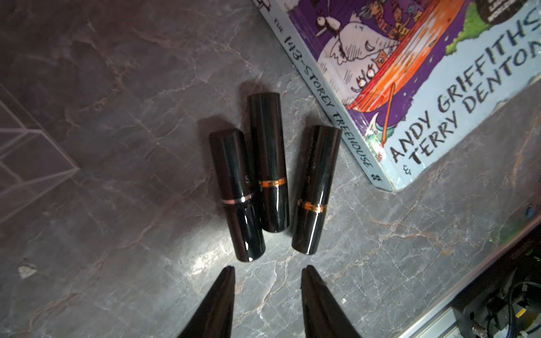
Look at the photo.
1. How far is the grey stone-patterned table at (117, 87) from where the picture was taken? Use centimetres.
10.2 cm.
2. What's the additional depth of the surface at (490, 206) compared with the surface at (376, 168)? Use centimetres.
6.3 cm.
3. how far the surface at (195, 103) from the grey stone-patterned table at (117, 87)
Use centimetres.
4.0 cm.
